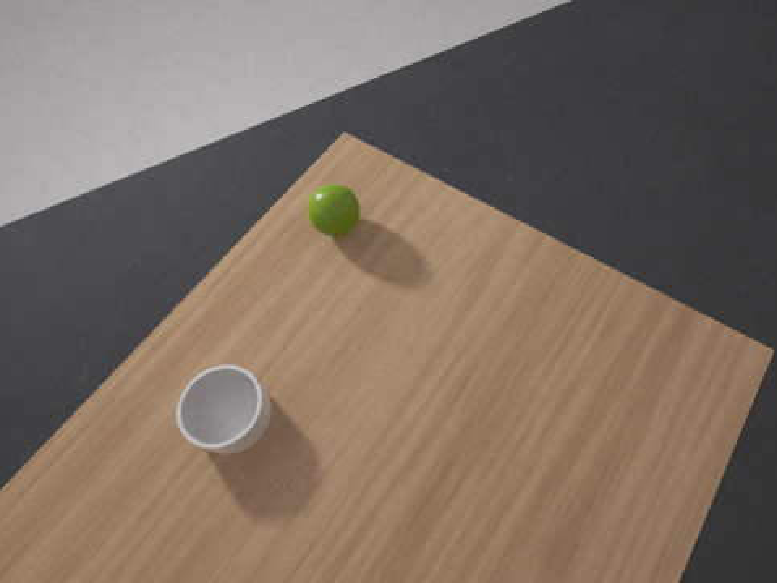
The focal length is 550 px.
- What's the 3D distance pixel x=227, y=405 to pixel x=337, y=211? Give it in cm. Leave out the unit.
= 16.6
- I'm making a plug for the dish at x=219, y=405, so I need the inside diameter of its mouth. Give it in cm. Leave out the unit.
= 5.2
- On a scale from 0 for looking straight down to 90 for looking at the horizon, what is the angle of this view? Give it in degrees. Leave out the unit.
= 28
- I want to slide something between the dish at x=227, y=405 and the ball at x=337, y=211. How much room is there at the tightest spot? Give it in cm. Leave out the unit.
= 12.6
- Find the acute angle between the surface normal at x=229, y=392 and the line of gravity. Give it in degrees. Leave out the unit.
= 0
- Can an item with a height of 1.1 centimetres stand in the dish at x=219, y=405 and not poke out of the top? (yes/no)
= yes
